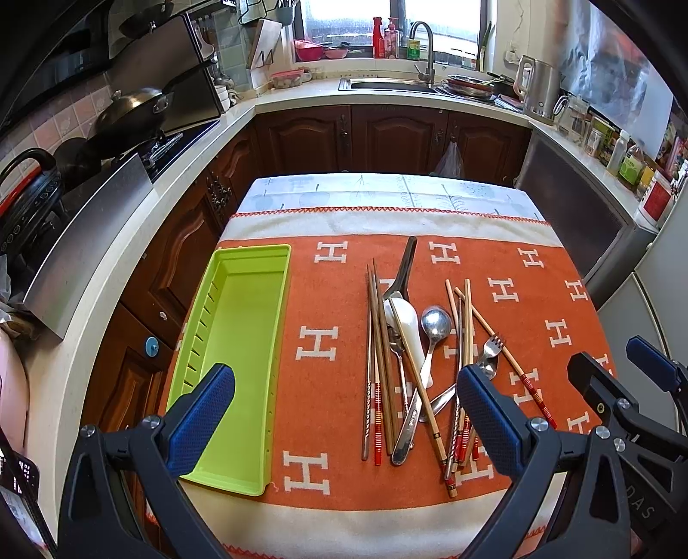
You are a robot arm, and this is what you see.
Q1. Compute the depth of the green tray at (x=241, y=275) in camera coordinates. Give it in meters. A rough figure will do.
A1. 0.37 meters.

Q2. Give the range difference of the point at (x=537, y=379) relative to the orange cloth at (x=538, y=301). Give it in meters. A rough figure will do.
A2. -0.07 meters.

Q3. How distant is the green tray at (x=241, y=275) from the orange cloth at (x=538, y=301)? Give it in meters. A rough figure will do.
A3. 0.45 meters.

